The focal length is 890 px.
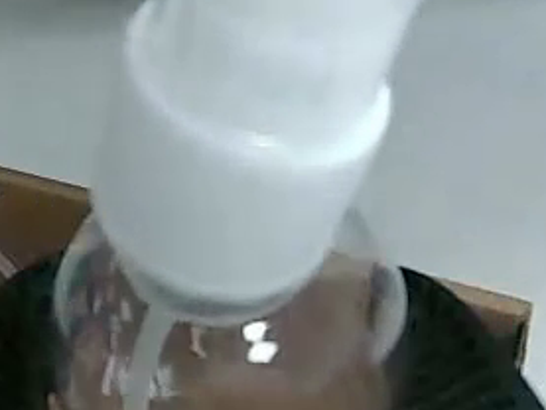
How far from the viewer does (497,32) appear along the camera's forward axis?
32.4 centimetres

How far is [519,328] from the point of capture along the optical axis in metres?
0.190

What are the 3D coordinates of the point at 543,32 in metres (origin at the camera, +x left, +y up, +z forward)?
(-0.097, 0.062, 0.321)

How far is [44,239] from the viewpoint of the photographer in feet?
0.742

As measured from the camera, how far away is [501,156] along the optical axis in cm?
28.7

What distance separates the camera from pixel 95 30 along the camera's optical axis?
354 mm

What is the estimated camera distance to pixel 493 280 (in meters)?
0.254

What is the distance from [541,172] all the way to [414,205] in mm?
41

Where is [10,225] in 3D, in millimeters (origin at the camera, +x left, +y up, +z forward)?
(65, -5, 219)

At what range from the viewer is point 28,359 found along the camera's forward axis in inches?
4.20

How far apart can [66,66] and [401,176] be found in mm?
142

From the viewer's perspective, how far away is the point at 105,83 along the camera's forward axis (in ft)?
1.090

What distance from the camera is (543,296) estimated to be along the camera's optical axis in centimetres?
25.0

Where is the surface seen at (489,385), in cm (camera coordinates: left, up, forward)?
(-2.5, -2.1, 10.5)
